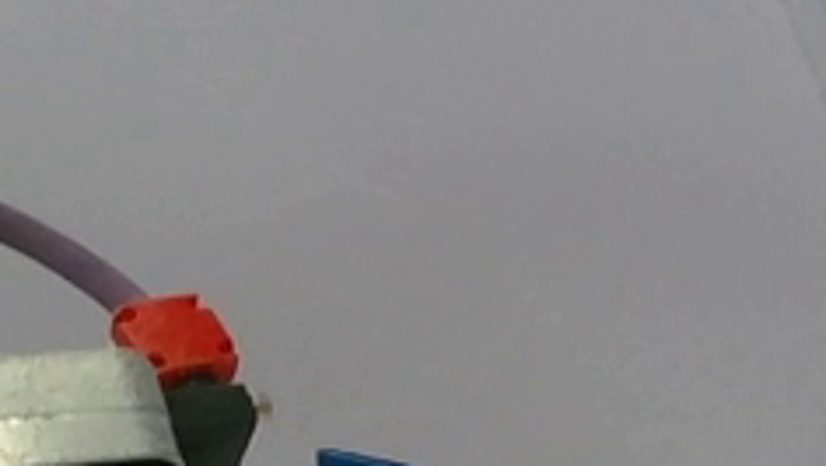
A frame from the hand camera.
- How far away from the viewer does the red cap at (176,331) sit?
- around 9.2 inches
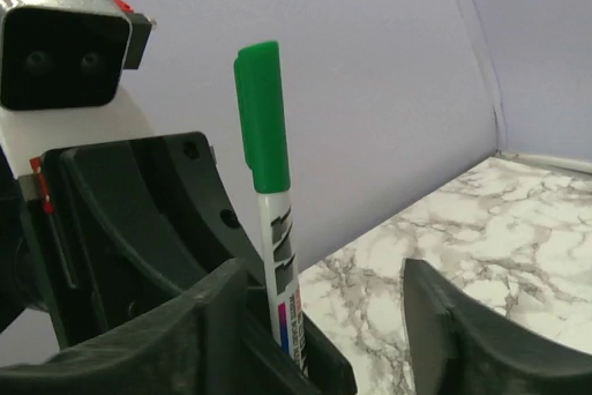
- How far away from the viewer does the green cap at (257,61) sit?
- around 4.8 inches
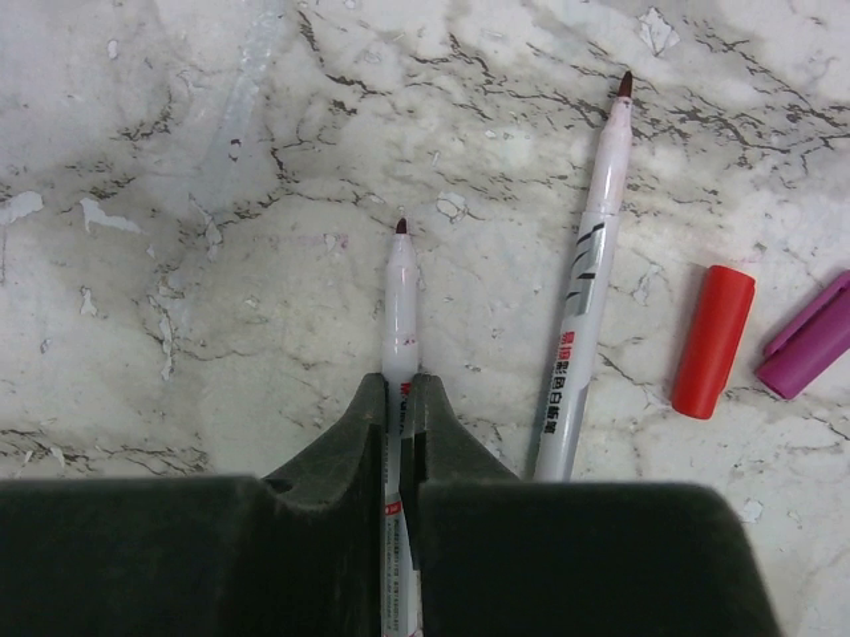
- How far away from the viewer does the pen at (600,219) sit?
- around 5.3 inches
